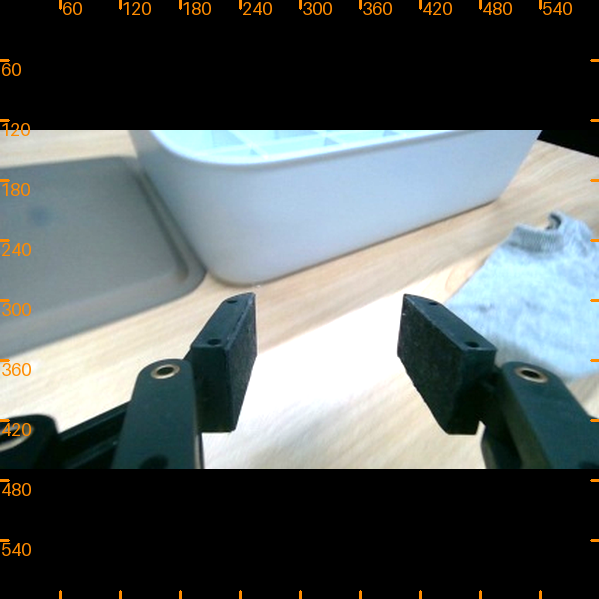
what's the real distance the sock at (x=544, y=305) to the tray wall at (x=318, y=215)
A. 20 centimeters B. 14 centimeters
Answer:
B. 14 centimeters
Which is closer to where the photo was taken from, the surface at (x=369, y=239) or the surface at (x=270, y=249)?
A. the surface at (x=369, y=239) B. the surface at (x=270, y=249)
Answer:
B. the surface at (x=270, y=249)
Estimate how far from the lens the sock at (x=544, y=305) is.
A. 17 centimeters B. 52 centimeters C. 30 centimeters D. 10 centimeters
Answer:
A. 17 centimeters
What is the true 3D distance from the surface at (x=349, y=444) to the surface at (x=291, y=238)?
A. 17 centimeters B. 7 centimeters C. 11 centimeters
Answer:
C. 11 centimeters
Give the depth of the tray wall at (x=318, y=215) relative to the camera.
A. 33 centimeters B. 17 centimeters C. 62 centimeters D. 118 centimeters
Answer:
B. 17 centimeters
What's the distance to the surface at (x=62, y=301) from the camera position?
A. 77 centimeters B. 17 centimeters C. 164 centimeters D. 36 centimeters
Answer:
B. 17 centimeters
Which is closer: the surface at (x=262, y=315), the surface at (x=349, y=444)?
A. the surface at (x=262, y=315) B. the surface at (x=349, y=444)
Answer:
B. the surface at (x=349, y=444)
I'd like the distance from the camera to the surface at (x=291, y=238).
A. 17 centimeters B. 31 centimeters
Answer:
A. 17 centimeters
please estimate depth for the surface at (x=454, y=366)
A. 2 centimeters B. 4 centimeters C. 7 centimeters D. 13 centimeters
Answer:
C. 7 centimeters
